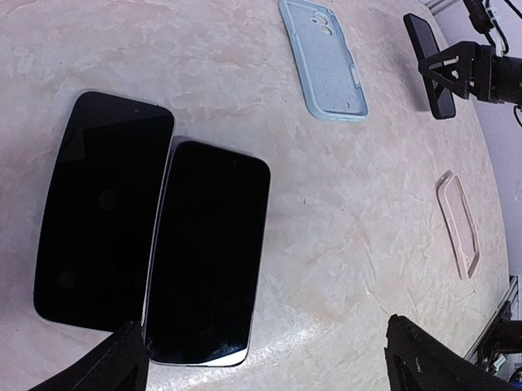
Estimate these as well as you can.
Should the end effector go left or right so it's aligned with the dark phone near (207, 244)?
left
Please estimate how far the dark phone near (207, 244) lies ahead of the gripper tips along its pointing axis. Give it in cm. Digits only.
8.4
